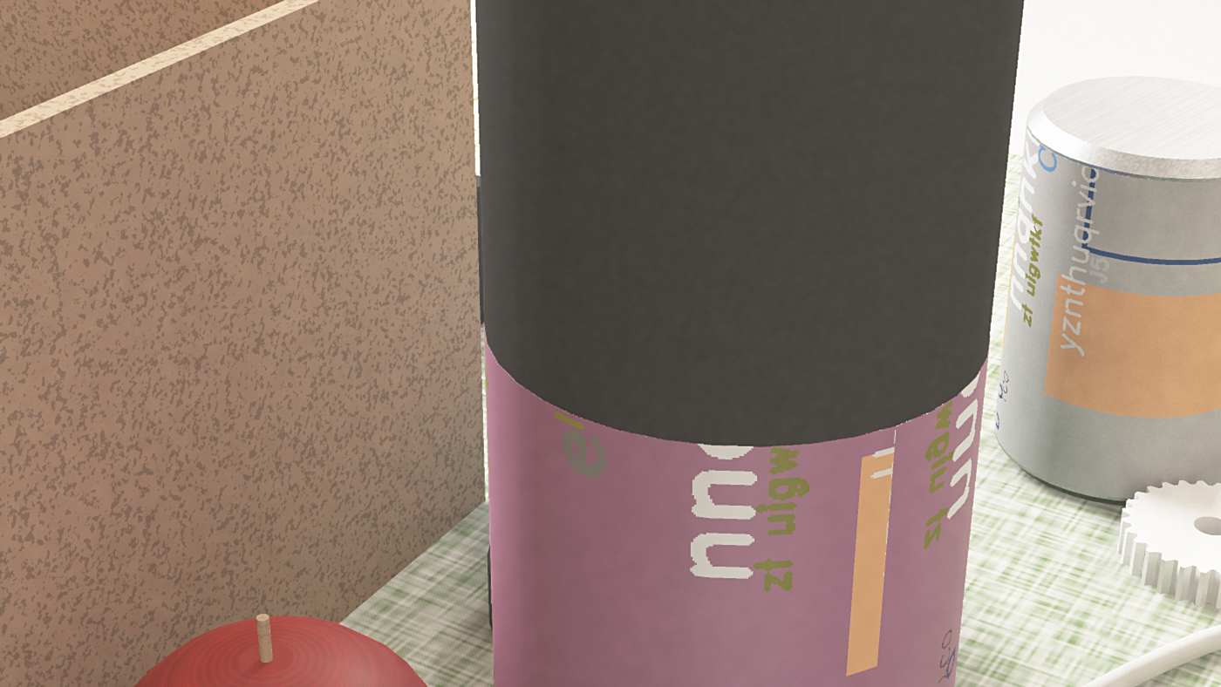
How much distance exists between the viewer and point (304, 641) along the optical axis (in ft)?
1.338

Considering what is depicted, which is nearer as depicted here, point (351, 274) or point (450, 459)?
point (351, 274)

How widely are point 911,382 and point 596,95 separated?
0.227 feet

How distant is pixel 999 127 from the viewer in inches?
12.16

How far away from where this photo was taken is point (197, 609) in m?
0.475

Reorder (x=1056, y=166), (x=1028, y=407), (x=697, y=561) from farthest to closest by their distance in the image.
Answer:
(x=1028, y=407) > (x=1056, y=166) > (x=697, y=561)

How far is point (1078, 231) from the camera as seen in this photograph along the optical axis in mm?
552

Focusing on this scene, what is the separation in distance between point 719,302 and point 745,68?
3.7cm

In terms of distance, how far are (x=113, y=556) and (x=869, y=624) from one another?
0.623ft

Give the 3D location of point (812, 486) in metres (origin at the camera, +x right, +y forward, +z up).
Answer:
(0.032, 0.314, -0.023)

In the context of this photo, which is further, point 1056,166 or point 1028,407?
point 1028,407

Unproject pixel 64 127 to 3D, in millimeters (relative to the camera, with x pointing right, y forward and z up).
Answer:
(-109, 398, 43)

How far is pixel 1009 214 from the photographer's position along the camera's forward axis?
2.547 feet

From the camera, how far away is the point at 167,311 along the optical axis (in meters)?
0.439

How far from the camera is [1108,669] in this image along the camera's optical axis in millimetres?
515

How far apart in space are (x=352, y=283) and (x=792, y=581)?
0.209 metres

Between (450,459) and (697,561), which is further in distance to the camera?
(450,459)

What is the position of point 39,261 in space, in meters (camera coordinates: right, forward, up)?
(-0.115, 0.401, 0.016)

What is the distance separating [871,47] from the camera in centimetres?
28.2

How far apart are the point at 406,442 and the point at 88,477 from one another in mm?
126

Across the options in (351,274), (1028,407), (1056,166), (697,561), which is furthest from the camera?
(1028,407)

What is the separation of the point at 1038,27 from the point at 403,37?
2631 mm

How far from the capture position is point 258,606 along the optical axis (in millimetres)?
497
